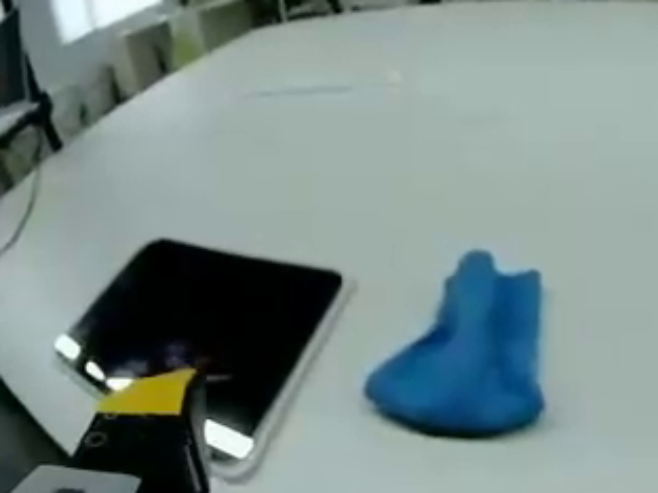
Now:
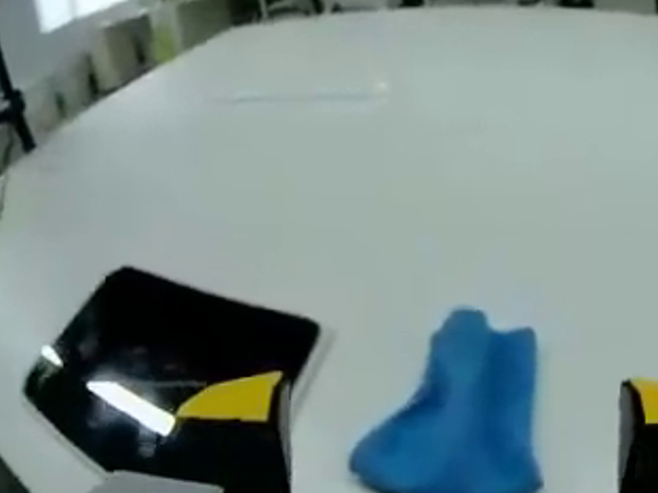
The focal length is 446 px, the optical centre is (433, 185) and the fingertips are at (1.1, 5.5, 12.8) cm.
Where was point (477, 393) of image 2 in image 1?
[485, 327]
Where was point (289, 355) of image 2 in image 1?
[314, 302]
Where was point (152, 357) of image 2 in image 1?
[186, 312]
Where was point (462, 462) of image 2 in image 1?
[470, 390]
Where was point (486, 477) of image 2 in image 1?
[492, 403]
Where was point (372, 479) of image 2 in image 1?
[385, 405]
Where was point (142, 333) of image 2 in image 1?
[176, 293]
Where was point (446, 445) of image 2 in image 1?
[455, 375]
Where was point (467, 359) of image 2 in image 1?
[476, 297]
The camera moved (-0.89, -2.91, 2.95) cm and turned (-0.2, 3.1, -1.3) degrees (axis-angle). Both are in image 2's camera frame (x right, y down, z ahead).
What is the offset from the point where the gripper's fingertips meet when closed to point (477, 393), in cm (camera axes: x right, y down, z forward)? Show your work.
In image 1: (485, 327)
Lens distortion: too large to triangulate
Depth by eye ≈ 19.9 cm
Right of the camera ≈ 2.1 cm
Down from the camera ≈ 10.1 cm
From the fingertips = (right, down, depth) − fingertips = (2.1, 10.1, 19.9) − (1.1, 5.5, 12.8) = (1.0, 4.6, 7.1) cm
Between the fingers? no
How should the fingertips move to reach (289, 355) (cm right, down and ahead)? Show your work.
In image 1: (314, 302)
Lens distortion: too large to triangulate
Depth by eye ≈ 24.8 cm
Right of the camera ≈ -8.7 cm
Down from the camera ≈ 10.3 cm
From the fingertips = (right, down, depth) − fingertips = (-8.7, 10.3, 24.8) − (1.1, 5.5, 12.8) = (-9.8, 4.8, 12.0) cm
Between the fingers? no
